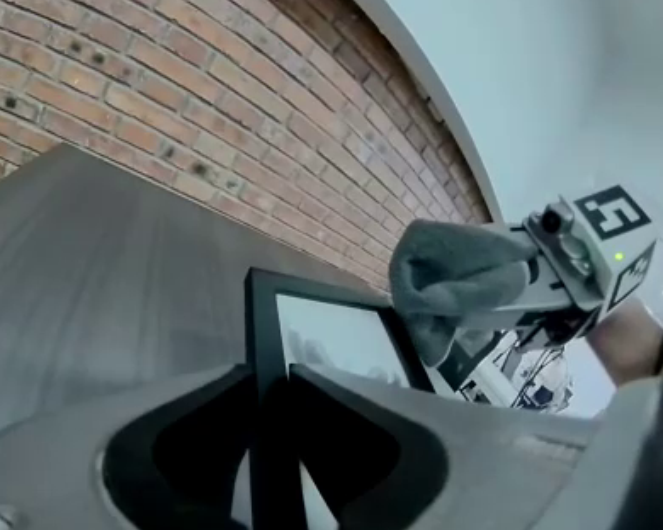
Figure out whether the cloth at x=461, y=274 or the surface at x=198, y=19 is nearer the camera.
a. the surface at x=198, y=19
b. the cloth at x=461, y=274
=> b
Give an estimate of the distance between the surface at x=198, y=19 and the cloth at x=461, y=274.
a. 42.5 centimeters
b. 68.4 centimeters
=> b
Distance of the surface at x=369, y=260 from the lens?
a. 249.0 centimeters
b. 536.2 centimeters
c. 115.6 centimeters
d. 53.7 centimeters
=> c
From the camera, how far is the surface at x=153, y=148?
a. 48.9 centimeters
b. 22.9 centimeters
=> a
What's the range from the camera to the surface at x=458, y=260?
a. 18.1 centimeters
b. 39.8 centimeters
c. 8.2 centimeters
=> a
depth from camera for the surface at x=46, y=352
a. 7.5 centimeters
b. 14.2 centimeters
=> b
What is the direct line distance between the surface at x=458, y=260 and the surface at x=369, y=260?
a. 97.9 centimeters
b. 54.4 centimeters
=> a
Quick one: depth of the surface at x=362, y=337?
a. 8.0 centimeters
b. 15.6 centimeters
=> b
